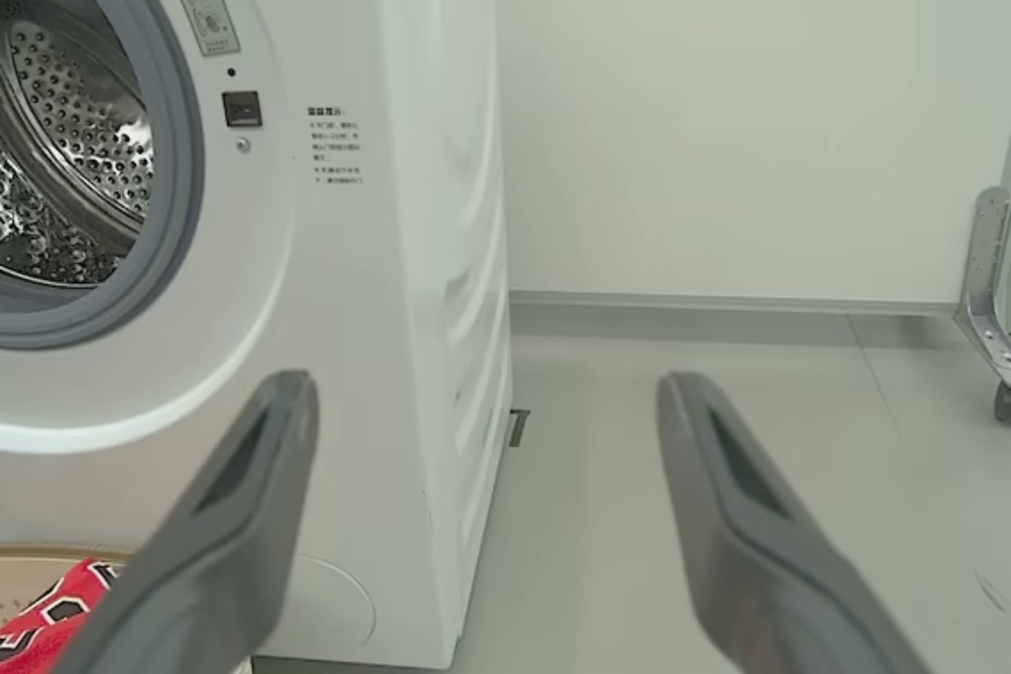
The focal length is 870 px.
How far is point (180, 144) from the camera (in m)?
0.53
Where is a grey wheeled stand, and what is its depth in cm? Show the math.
Position in the image: (994, 206)
Edge pixels: (975, 204), (1010, 423)
Span in the image = √((1010 - 975)² + (423 - 204)²) = 222 px
Actual span ≈ 27.3 cm
Depth = focal length · actual span / span in the image = 870 · 27.3 / 222 = 107.0 cm
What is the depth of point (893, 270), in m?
1.10
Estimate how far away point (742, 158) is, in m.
1.07
